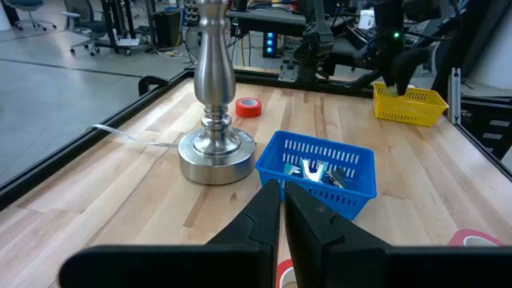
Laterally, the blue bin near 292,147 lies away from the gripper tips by 45 millimetres right.
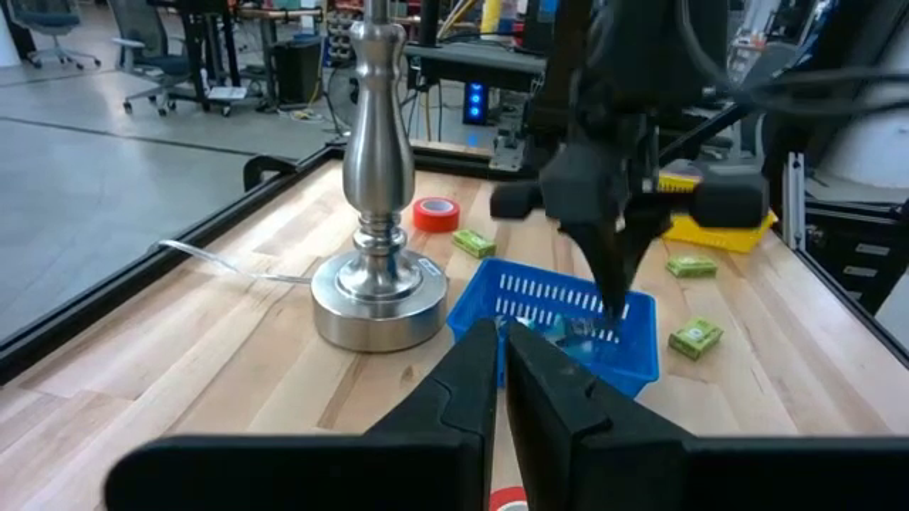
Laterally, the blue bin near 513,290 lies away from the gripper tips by 40 millimetres right.
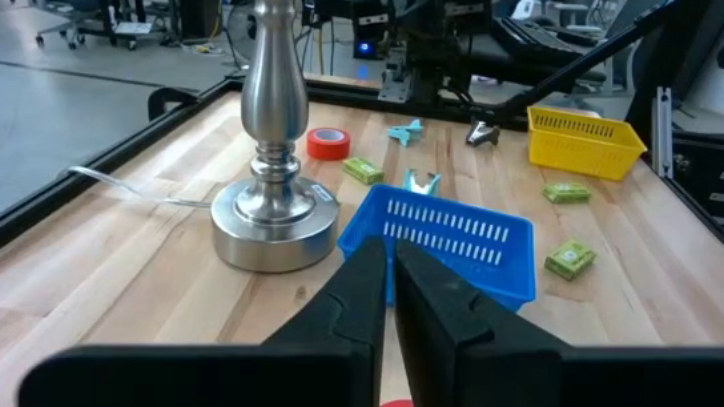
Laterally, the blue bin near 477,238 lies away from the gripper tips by 112 millimetres right.
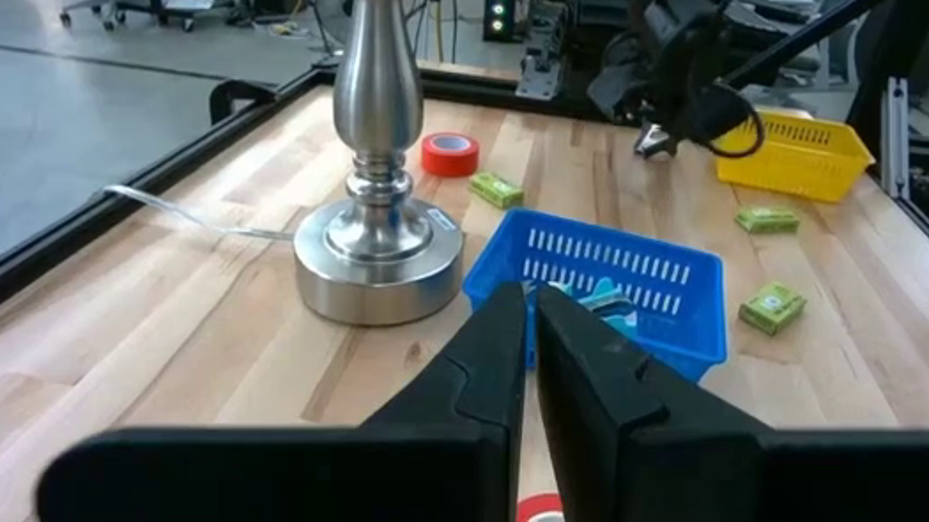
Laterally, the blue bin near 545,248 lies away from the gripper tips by 40 millimetres right.
